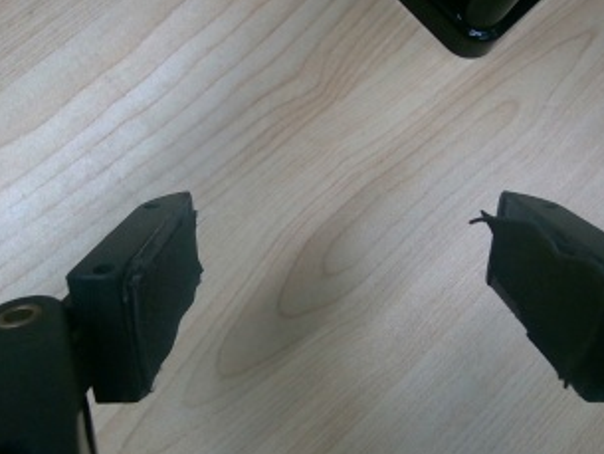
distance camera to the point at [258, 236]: 16.0 cm
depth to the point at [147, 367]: 7.7 cm
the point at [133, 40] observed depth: 16.7 cm
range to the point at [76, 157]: 16.0 cm
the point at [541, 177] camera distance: 16.9 cm
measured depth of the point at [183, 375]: 15.3 cm
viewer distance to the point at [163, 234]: 8.6 cm
